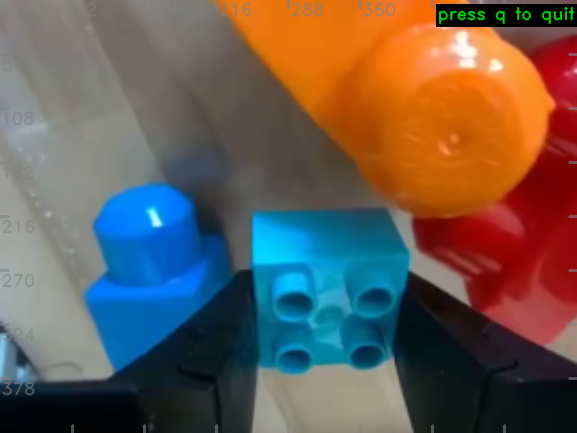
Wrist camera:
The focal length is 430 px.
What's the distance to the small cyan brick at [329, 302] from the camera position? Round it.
9 cm
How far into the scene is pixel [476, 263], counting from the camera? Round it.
10 cm
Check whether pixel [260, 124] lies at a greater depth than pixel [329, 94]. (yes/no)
Yes
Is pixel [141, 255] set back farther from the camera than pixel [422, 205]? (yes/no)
Yes
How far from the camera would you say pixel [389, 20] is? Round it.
7 cm
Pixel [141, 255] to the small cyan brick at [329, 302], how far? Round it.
5 cm
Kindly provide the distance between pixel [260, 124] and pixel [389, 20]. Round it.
6 cm
